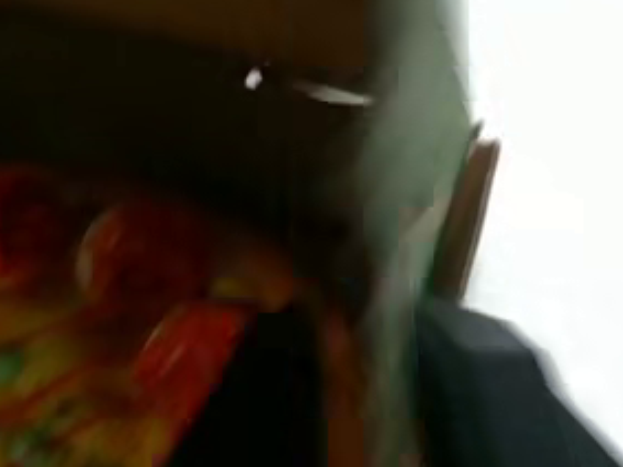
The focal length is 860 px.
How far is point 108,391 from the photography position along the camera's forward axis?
0.18m

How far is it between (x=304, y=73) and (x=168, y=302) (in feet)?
0.22

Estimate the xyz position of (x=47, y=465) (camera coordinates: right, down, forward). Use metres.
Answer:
(-0.053, 0.047, 0.169)

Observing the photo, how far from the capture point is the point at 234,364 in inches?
3.15

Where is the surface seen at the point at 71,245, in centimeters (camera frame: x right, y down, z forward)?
(-6.0, 0.3, 21.1)

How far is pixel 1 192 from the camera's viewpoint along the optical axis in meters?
0.22

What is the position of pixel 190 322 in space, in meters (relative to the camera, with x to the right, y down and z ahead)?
(-0.028, 0.020, 0.193)

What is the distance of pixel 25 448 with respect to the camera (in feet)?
0.56

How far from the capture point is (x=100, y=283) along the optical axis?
204mm

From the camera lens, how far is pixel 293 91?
0.23 metres

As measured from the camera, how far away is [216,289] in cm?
20.3

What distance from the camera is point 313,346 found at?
8.3 centimetres

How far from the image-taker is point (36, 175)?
8.81 inches
